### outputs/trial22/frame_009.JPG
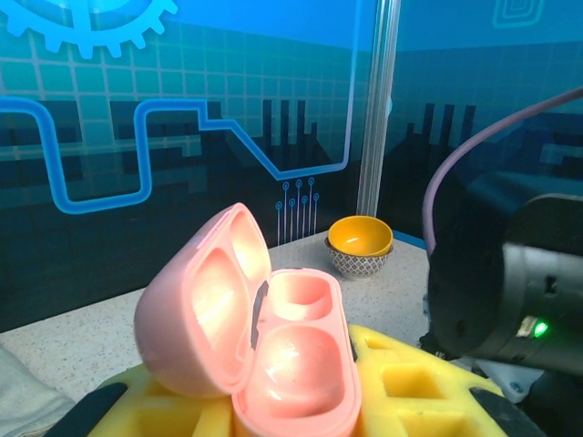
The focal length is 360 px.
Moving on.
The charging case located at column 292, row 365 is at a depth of 67mm.
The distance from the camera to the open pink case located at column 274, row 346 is 70mm.
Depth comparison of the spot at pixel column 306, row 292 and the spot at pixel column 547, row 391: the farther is the spot at pixel column 547, row 391.
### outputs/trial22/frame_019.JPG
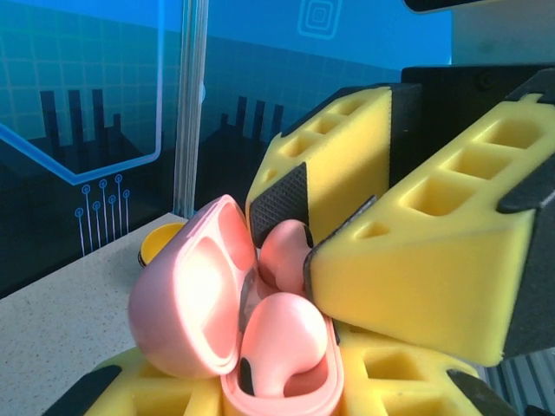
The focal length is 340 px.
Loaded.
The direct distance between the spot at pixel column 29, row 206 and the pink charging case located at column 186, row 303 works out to 588mm.
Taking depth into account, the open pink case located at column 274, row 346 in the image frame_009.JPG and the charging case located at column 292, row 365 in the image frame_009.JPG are 5mm apart.
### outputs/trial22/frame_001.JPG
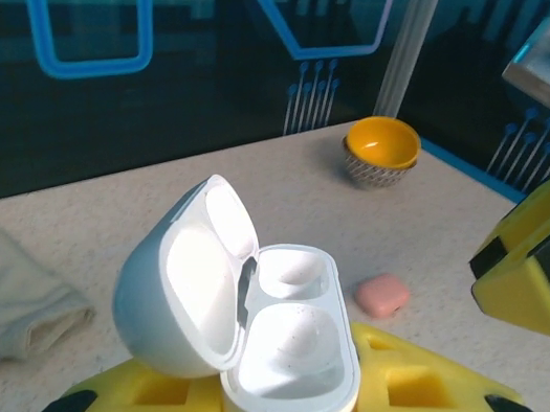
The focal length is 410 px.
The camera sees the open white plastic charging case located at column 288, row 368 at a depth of 67mm.
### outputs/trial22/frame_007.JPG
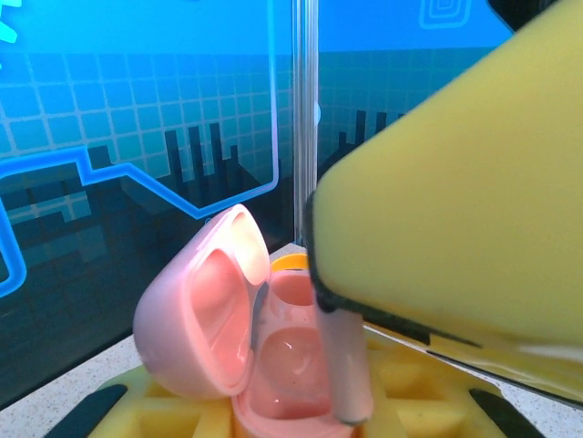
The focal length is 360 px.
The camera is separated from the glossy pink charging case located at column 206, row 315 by 61mm.
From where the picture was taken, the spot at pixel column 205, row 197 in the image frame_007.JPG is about 619mm away.
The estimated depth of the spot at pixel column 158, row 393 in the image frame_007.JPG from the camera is 63mm.
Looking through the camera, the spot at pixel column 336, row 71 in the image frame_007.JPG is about 688mm away.
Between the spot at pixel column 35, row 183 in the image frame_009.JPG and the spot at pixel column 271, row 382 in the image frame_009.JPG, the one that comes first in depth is the spot at pixel column 271, row 382 in the image frame_009.JPG.
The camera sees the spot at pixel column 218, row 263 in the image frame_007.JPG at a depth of 72mm.
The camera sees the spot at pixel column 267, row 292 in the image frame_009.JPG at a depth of 91mm.
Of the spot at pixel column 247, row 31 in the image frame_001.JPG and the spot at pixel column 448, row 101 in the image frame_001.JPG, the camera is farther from the spot at pixel column 448, row 101 in the image frame_001.JPG.
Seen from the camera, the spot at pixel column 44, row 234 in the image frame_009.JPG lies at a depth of 468mm.
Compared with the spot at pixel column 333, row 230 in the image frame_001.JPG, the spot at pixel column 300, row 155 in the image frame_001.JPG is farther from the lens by 156mm.
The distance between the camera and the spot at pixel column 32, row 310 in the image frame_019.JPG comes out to 491mm.
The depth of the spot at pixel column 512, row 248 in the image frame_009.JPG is 110mm.
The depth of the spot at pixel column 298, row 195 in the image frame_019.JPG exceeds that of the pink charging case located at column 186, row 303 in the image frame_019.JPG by 51mm.
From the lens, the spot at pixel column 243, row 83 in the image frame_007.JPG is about 625mm away.
